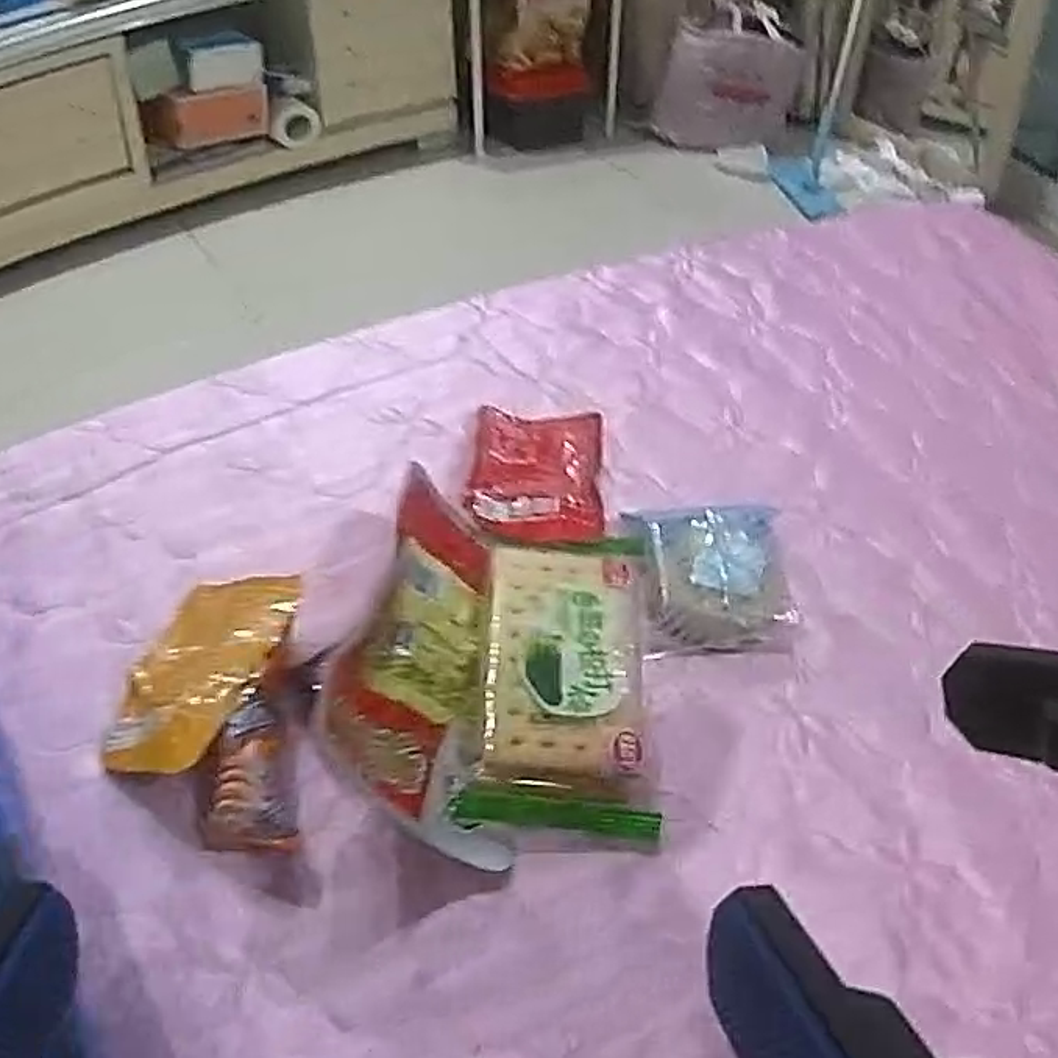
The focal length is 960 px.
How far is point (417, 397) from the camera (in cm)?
46.8
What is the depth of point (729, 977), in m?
0.10
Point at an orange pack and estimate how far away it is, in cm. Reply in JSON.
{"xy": [200, 668], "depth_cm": 34.3}
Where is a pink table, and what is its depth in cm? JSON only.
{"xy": [916, 459], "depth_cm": 42.0}
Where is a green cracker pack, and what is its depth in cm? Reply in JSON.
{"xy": [559, 695], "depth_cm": 32.8}
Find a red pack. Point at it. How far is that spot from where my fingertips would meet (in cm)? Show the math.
Where the fingertips would meet: at (386, 880), depth ≈ 13.1 cm
Red pack: at (537, 475), depth ≈ 41.4 cm
Ahead = object depth - fingertip depth = 41.4 - 13.1 = 28.3 cm
Right of the fingertips ≈ 6.6 cm
Down from the fingertips ≈ -10.3 cm
Straight-line distance = √(ahead² + right² + down²) = √(28.3² + 6.6² + (-10.3)²) = 30.8 cm
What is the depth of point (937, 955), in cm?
26.8
